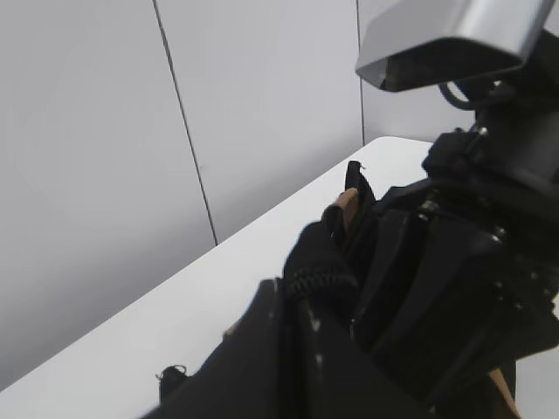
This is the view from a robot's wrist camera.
How far off is the pale wall near 105,130 from the point at 297,143? Answer in cm.
Answer: approximately 37.1cm
Estimate depth: the point at 240,203. Answer in cm.
Answer: approximately 74.8cm
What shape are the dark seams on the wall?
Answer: They are thin, straight lines.
In this picture, how far from the camera is the point at 297,143? Answer in cm.
Answer: approximately 81.7cm
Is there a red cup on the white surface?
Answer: No, there is no red cup in view.
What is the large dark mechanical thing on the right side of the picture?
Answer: a robot gripper
From the viewpoint of this shot, is the pale wall near 105,130 under 40cm away?
Answer: no
